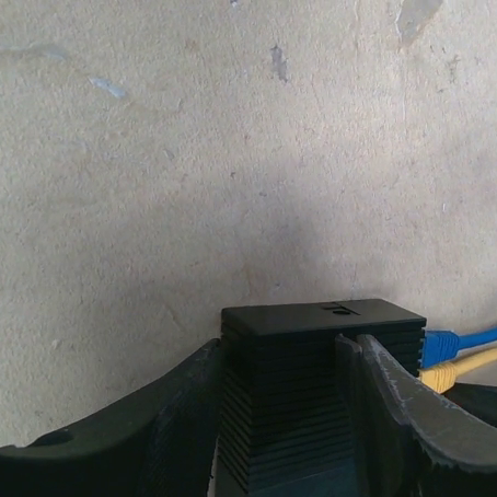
What's the distance from my viewpoint to the black ribbed switch box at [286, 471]? Reply in plain English.
The image puts the black ribbed switch box at a depth of 14.4 centimetres.
